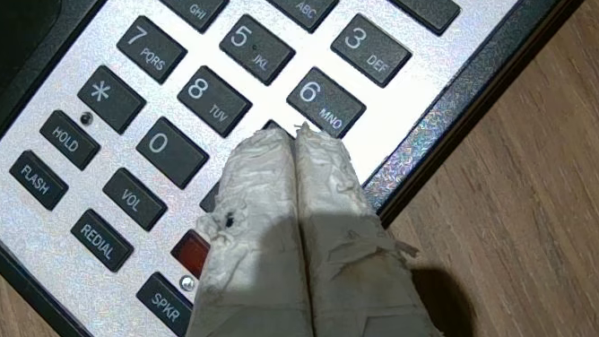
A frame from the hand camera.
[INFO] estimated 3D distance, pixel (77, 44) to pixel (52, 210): 4.2 cm
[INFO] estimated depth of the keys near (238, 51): 13.3 cm
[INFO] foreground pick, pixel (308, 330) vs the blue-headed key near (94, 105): not in this picture
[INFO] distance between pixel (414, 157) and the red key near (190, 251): 5.4 cm
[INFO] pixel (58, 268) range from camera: 13.4 cm
